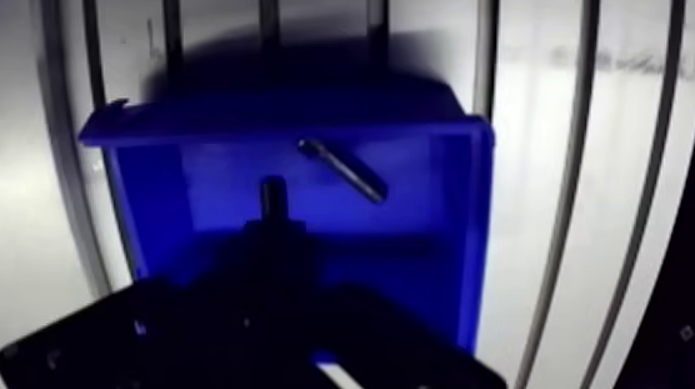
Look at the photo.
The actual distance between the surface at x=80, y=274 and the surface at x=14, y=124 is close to 10.4 cm.
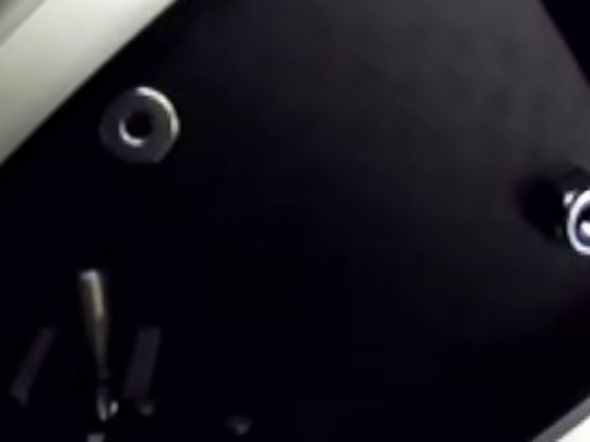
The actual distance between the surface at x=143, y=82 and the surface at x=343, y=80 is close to 4.6 cm.
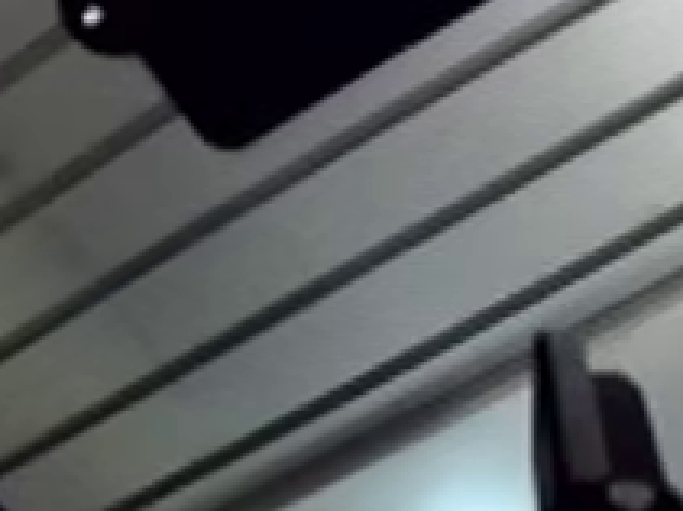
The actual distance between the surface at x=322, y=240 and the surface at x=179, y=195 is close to 6.2 cm.
